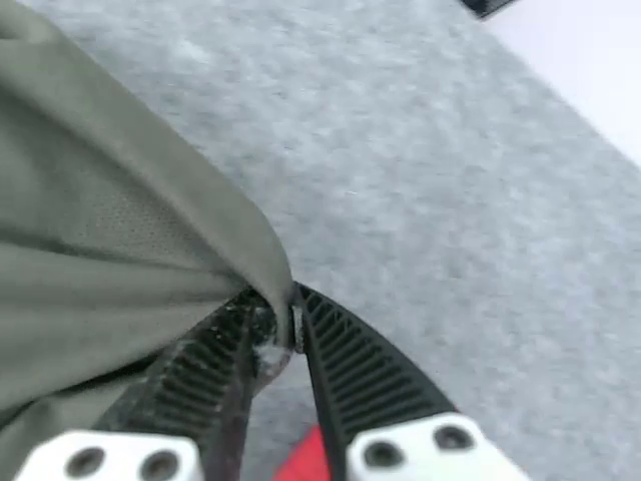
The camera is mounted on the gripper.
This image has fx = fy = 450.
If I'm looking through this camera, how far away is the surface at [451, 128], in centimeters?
That's 25.7 cm.

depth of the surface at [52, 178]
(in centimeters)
Its depth is about 15.9 cm.

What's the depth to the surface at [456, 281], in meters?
The surface at [456, 281] sits about 0.256 m away.

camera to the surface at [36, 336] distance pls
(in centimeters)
Roughly 16.1 cm.

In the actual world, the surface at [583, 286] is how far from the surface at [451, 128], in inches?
5.6 in or so.

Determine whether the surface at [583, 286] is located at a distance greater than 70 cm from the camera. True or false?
false

